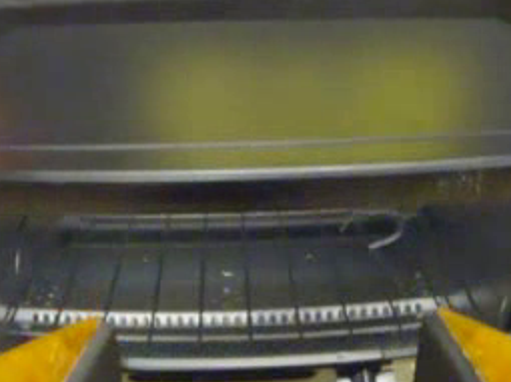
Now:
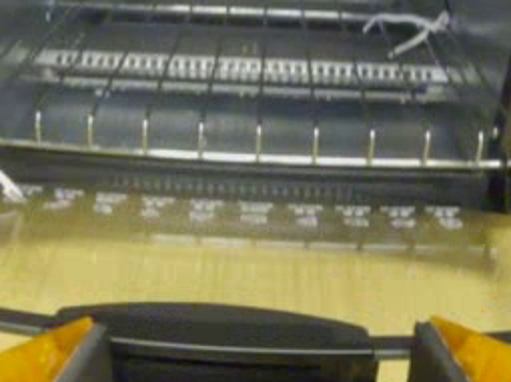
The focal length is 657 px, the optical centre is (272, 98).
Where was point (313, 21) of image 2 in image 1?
[292, 227]
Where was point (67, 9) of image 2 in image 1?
[34, 239]
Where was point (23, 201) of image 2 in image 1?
out of view
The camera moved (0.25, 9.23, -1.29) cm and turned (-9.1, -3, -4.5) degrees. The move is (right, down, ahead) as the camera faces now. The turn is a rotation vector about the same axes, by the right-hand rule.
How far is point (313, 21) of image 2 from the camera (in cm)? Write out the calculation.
In image 1: (292, 227)
Lens distortion: too large to triangulate
Estimated depth ≈ 40.4 cm
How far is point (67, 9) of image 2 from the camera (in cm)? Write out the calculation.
In image 1: (34, 239)
Lens distortion: too large to triangulate
Estimated depth ≈ 36.8 cm
